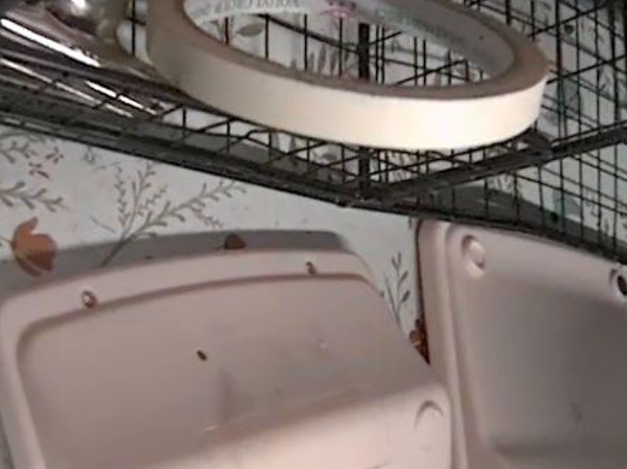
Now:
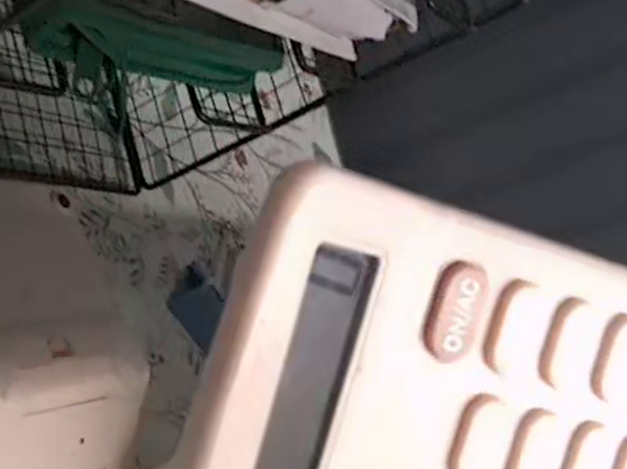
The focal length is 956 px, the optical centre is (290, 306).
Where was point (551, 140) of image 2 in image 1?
out of view
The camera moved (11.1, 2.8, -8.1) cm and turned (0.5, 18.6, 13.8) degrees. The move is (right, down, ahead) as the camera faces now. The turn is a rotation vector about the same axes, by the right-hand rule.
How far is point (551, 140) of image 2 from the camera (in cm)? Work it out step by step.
Match in image 1: out of view, so can't triangulate
Depth by eye ≈ 79.2 cm
